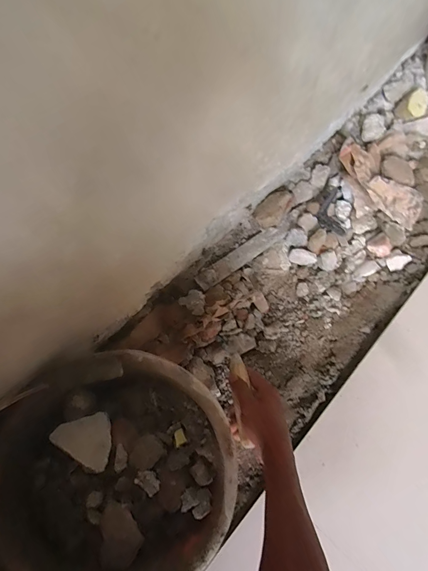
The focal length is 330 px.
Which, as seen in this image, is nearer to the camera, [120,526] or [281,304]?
[120,526]

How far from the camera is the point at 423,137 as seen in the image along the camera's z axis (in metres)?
0.76

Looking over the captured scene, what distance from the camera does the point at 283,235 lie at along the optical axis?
650 millimetres

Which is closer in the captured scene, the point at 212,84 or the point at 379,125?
the point at 212,84

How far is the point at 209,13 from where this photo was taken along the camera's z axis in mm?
228

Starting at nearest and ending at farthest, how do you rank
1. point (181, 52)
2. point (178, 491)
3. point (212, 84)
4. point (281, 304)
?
1. point (181, 52)
2. point (212, 84)
3. point (178, 491)
4. point (281, 304)

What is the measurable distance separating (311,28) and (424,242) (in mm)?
504

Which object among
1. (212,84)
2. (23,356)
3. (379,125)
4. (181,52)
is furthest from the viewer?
(379,125)

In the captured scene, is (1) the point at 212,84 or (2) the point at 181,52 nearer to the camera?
(2) the point at 181,52

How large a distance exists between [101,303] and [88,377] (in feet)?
0.30

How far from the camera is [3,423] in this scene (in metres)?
0.38

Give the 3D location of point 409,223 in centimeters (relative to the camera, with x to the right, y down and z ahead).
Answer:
(40.8, -13.0, 68.8)

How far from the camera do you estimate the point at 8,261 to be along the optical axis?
242 mm

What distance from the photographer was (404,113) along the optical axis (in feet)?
2.46

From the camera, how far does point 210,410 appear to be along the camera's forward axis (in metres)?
0.42

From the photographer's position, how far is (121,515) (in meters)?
0.37

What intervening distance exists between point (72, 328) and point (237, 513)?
396mm

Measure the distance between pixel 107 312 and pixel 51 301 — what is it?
118 mm

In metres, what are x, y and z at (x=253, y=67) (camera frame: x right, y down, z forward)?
(0.037, -0.207, 0.314)

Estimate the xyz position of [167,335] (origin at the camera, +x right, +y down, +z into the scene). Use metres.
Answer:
(-0.081, 0.086, 0.569)

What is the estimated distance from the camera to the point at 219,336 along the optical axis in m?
0.58

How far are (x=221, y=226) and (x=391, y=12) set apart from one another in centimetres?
40.4

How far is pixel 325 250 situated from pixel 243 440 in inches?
15.19
